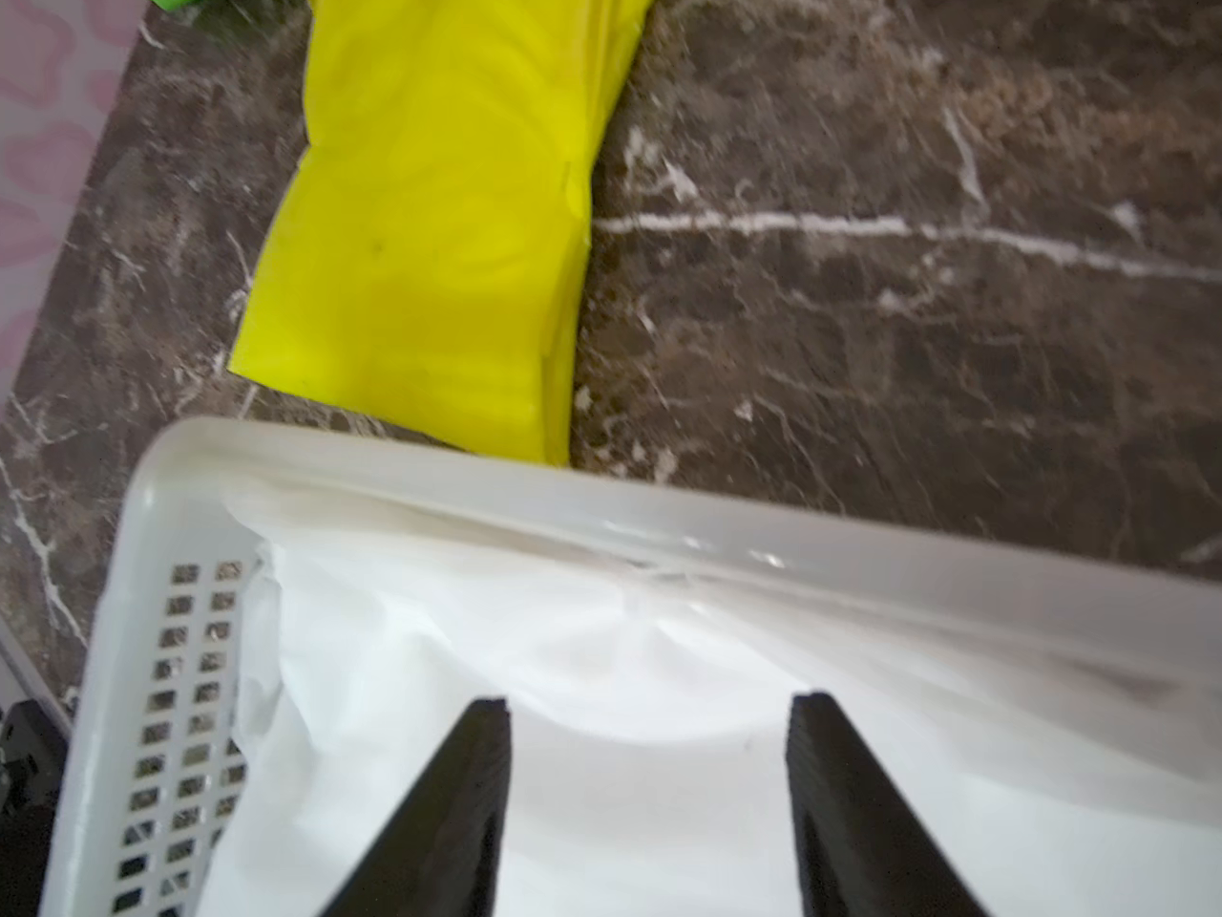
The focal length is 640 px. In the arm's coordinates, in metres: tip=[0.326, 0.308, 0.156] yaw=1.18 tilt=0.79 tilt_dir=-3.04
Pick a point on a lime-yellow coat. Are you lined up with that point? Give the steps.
Lime-yellow coat: at (433, 192)
Spot straight below the gripper: (821, 614)
Error right in the picture ≈ -0.147 m
Error up in the picture ≈ 0.157 m
Picture right, in the arm's axes = (cos(yaw), sin(yaw)) = (cos(1.18), sin(1.18)) = (0.381, 0.925)
Picture up, in the arm's axes = (-sin(yaw), cos(yaw)) = (-0.925, 0.381)
Move = error right × picture right + error up × picture up = -0.147 × (0.381, 0.925) + 0.157 × (-0.925, 0.381) = (-0.201, -0.076) m
Target = tip + move = (0.326, 0.308) + (-0.201, -0.076) = (0.125, 0.232) m
Distance to move = √((-0.201)² + (-0.076)²) = 0.215 m
Lined up (within 0.02 m)? 0.215 ≥ 0.02, so no
